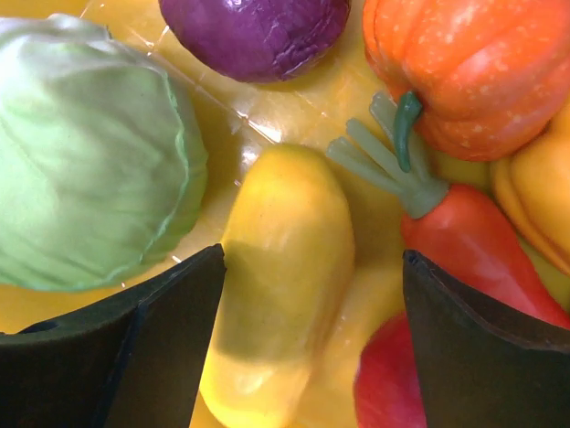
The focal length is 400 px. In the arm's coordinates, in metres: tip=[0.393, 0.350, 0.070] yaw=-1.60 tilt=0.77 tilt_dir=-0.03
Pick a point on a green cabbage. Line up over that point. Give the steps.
Green cabbage: at (69, 155)
Going straight down, the gripper lands at: (310, 256)
Error right in the image ≈ -0.068 m
Error up in the image ≈ 0.037 m
Image right, in the arm's axes = (cos(yaw), sin(yaw)) = (cos(-1.60), sin(-1.60)) = (-0.029, -1.000)
Image up, in the arm's axes = (-sin(yaw), cos(yaw)) = (1.000, -0.029)
Move = error right · image right + error up · image up = -0.068 · (-0.029, -1.000) + 0.037 · (1.000, -0.029) = (0.039, 0.067) m
Goal = tip + move = (0.393, 0.350) + (0.039, 0.067) = (0.432, 0.417) m
Length of the move = √(0.039² + 0.067²) = 0.078 m
Already lined up (within 0.02 m)? 0.078 ≥ 0.02, so no
